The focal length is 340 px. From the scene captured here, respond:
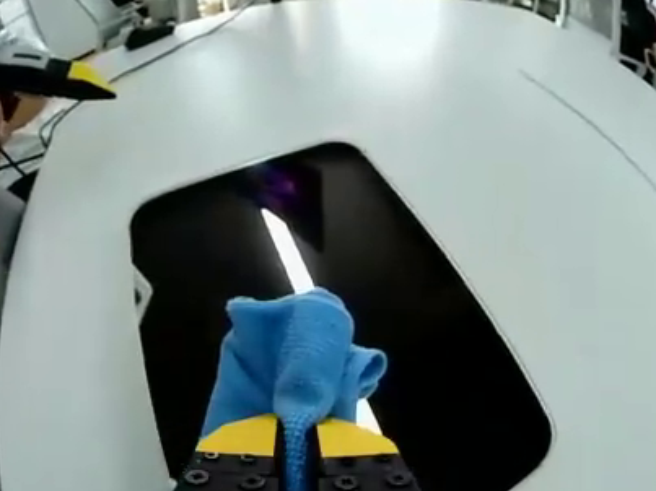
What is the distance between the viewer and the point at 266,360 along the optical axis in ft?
0.399

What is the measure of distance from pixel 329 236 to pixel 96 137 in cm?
26.9

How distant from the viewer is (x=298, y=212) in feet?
0.643

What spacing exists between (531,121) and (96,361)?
1.308ft

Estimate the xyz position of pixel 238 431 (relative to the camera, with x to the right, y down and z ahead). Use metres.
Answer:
(-0.025, 0.055, 0.088)

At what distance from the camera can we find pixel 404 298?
0.527 ft

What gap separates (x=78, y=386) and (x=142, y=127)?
24.2 cm

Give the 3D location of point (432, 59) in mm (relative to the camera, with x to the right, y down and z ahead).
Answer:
(133, -228, 366)

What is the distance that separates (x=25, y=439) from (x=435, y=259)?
0.244m

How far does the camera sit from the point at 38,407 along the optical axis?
0.119 meters

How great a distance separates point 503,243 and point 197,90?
315 mm

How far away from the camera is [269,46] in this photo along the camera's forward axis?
393mm

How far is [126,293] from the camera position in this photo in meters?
0.167

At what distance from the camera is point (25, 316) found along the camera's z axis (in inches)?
6.02

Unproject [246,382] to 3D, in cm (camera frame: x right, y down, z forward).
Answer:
(-3.0, 5.2, 12.1)

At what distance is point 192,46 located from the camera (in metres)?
0.429

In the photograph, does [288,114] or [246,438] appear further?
[288,114]

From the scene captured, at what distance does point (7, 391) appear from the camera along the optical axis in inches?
4.76

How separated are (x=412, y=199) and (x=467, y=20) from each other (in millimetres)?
582

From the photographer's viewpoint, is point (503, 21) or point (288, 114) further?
point (503, 21)

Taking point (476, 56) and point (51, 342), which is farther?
point (476, 56)

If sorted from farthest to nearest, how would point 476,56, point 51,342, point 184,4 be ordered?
1. point 184,4
2. point 476,56
3. point 51,342

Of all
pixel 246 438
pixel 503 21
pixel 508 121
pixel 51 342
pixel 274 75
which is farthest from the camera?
pixel 503 21
